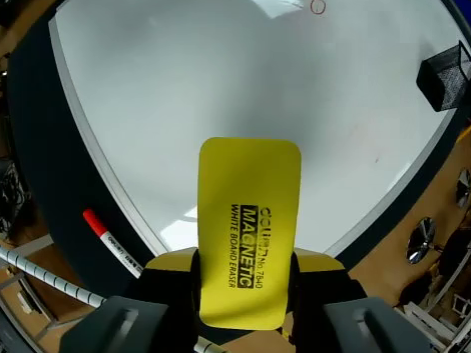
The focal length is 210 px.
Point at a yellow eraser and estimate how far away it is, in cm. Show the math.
Position in the image: (250, 205)
Edges: (196, 231), (295, 236)
Size in pixels = √((295 − 196)² + (236 − 231)²) = 99 px
True size ≈ 4.5 cm
Distance = focal length × true size ÷ size in pixels = 210 × 4.5 ÷ 99 = 9.5 cm
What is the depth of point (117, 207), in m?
0.21
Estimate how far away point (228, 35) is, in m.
0.22
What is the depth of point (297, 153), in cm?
9.6
